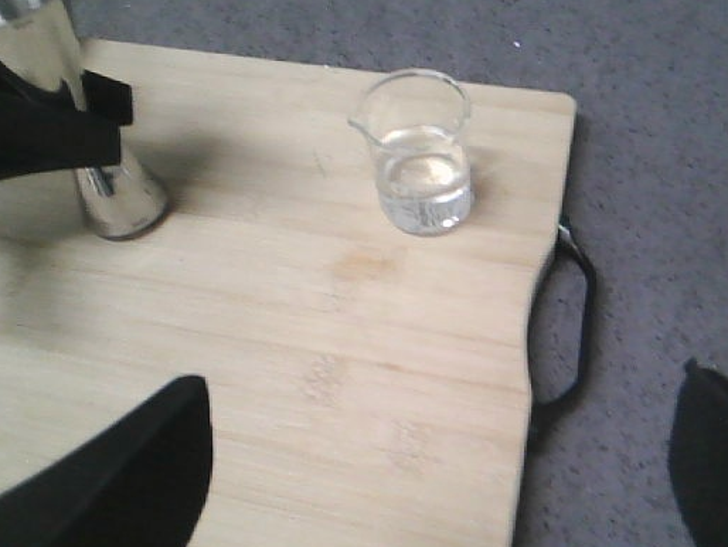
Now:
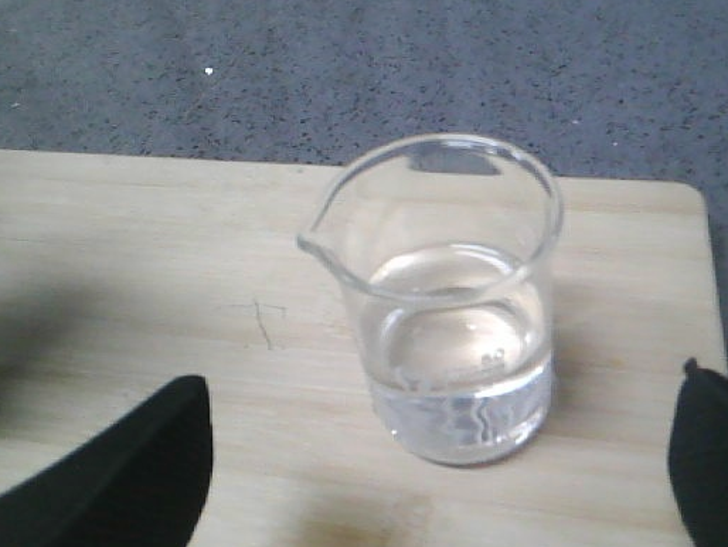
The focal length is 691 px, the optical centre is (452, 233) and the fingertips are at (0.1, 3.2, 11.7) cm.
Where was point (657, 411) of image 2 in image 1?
[522, 215]
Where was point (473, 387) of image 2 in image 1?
[428, 196]
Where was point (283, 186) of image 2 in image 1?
[325, 81]
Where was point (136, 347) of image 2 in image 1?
[251, 173]
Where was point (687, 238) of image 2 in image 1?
[559, 128]
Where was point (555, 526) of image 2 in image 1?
[464, 261]
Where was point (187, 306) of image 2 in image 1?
[275, 152]
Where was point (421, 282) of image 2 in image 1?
[406, 143]
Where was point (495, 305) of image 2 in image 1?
[441, 156]
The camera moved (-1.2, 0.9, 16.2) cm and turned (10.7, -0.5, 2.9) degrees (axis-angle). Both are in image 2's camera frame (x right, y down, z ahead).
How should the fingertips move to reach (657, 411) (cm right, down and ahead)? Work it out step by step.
In image 1: (522, 215)
Lens distortion: small
Corrected for the turn = (522, 215) rotated by (-10.7, 0.5, -2.9) degrees = (531, 341)
Parallax in x = 531 - 657 = -126 px
Pixels from centre = 531 - 452 = 79 px
Depth = (focal length * move right - pixels from centre * move ahead) / parallax = (691 * (-1.2) - 79 * 16.2) / (-126) = (-829.2 - 1279.8) / (-126) = -2109 / (-126) = 16.7 cm
Right of the camera = (x - centre x) * depth / focal length = (657 - 452) * 16.7 / 691 = 5.0 cm
Down from the camera = (y - centre y) * depth / focal length = (411 - 233) * 16.7 / 691 = 4.3 cm
Offset = (right, down, depth) - fingertips = (5.0, 4.3, 16.7) - (0.1, 3.2, 11.7) = (4.9, 1.1, 5.0) cm
Between the fingers? no
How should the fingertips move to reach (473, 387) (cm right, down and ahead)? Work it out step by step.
In image 1: (428, 196)
Lens distortion: small
Corrected for the turn = (428, 196) rotated by (-10.7, 0.5, -2.9) degrees = (435, 327)
Parallax in y = 327 - 387 = -60 px
Pixels from centre = 327 - 233 = 94 px
Depth = (focal length * move down - pixels from centre * move ahead) / parallax = (691 * 0.9 - 94 * 16.2) / (-60) = (621.9 - 1522.8) / (-60) = -900.9 / (-60) = 15.0 cm
Right of the camera = (x - centre x) * depth / focal length = (473 - 452) * 15.0 / 691 = 0.5 cm
Down from the camera = (y - centre y) * depth / focal length = (387 - 233) * 15.0 / 691 = 3.3 cm
Offset = (right, down, depth) - fingertips = (0.5, 3.3, 15.0) - (0.1, 3.2, 11.7) = (0.4, 0.1, 3.3) cm
Between the fingers? no
